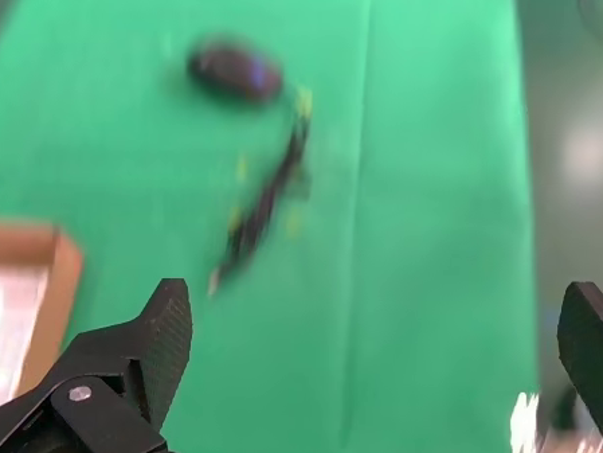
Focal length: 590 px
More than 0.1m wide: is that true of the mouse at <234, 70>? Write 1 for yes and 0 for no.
0
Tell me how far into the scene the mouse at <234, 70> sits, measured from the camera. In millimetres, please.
It's roughly 598mm from the lens.
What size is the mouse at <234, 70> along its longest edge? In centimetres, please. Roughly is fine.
Around 10cm, longest side.
